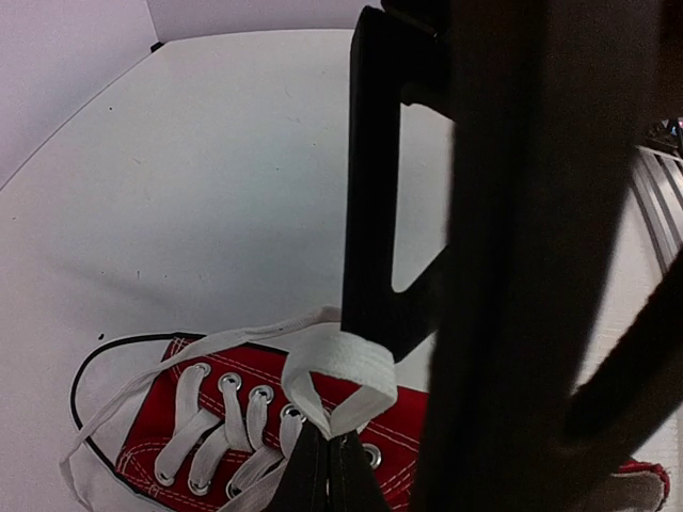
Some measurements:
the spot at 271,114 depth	34cm
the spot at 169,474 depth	11cm
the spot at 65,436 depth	16cm
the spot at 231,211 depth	26cm
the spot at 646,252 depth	20cm
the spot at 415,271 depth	21cm
